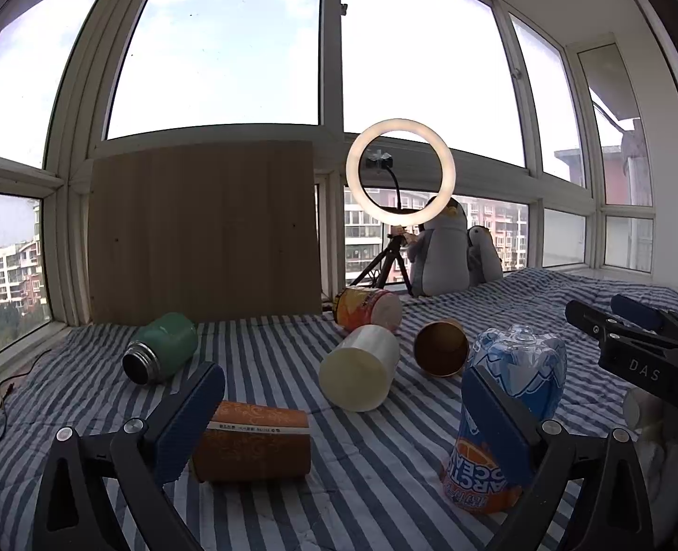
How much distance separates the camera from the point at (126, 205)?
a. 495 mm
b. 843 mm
a. 495 mm
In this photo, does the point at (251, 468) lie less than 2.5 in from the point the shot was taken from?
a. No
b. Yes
a. No
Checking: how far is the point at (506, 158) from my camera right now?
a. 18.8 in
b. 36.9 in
b. 36.9 in
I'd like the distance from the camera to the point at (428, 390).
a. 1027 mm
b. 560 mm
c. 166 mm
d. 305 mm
d. 305 mm
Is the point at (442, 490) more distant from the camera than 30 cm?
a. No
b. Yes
a. No
